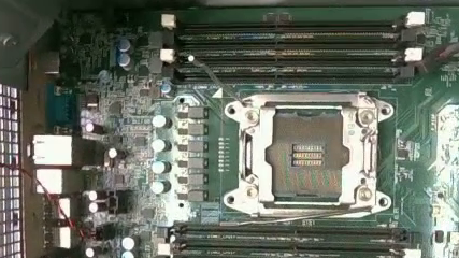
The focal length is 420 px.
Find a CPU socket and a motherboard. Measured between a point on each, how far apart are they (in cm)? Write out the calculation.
CPU socket: pixel (306, 144), depth ≈ 26.4 cm
Motherboard: pixel (277, 165), depth ≈ 26.5 cm
Offset across the image ≈ 2.2 cm
Depth offset = 26.5 - 26.4 = 0.1 cm
Total distance = √(offset across the image² + depth offset²) = √(2.2² + 0.1²) = 2.2 cm
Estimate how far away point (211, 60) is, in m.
0.265
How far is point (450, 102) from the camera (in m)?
0.258
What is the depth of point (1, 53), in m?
0.210
